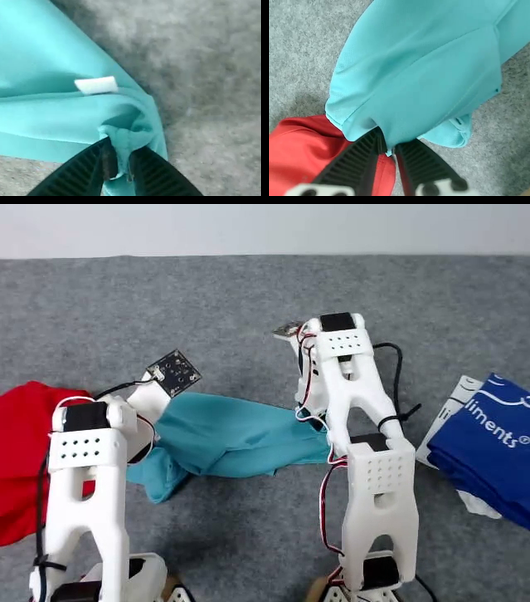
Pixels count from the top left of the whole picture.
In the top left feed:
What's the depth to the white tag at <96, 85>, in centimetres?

I'd estimate 11.6 cm.

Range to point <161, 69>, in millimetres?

117 mm from the camera.

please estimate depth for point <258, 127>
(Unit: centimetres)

12.8 cm from the camera.

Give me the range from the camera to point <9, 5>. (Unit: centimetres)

Close to 10.2 cm.

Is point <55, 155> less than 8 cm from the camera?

no

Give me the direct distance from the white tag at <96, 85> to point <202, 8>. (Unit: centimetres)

Best guess: 5.2 cm.

